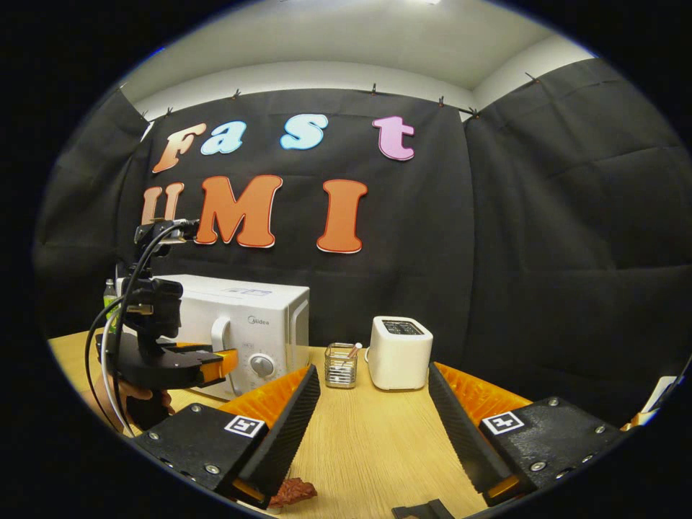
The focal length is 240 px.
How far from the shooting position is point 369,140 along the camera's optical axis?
2.737 ft

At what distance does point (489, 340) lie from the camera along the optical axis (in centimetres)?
66.5

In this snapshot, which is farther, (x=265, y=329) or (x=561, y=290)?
(x=561, y=290)

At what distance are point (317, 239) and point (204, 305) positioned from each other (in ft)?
1.72

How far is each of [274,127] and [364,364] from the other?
1.07m

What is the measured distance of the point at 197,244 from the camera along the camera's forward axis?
76.3cm

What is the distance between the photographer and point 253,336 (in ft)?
1.02

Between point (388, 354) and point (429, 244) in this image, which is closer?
point (388, 354)

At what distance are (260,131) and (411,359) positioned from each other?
1.07 metres

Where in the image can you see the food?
[293, 492]

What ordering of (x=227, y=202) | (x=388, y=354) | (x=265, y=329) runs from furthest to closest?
(x=227, y=202)
(x=388, y=354)
(x=265, y=329)

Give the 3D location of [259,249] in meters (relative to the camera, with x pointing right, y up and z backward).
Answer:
(-0.308, 0.043, -0.780)

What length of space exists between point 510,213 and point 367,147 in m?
0.63

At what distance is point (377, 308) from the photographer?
2.626 ft

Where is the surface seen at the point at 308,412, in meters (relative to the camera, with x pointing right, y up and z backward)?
(-0.026, -0.105, -0.110)

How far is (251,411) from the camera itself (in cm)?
8.4

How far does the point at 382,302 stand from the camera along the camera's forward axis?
2.635ft

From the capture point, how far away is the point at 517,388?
0.48 meters
